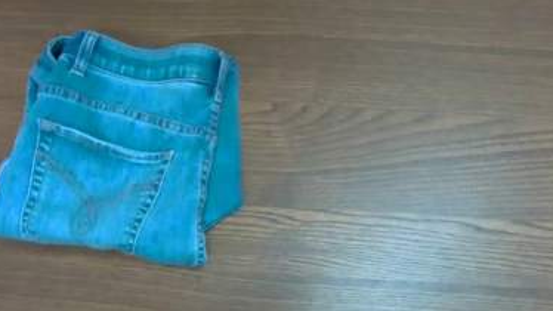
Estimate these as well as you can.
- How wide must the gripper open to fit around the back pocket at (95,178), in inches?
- Approximately 4.7 in.
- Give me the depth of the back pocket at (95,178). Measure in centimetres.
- Somewhere near 48.0 cm.
